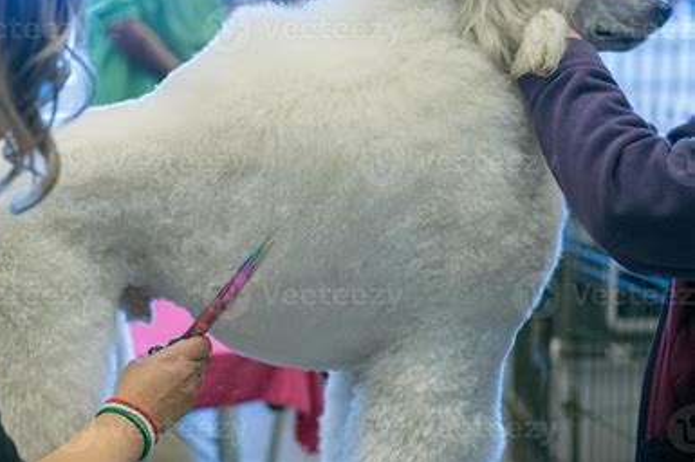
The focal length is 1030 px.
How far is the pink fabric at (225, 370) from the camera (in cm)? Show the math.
Opposite edges: (129, 326), (320, 417)
True size: about 40.8 cm
Size in the image = sqrt((320 - 129)^2 + (417 - 326)^2) = 212 px
Distance = focal length * true size / size in the image = 1030 * 40.8 / 212 = 198.2 cm
